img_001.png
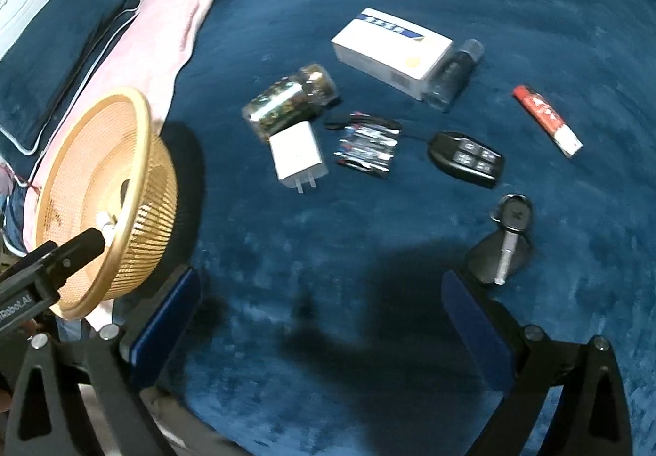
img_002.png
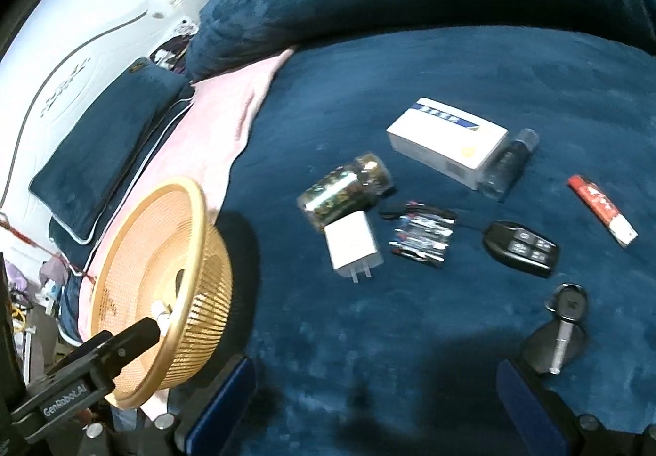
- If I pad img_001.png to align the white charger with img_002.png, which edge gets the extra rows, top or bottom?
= top
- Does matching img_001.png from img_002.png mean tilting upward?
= no
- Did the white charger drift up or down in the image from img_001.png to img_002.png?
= down
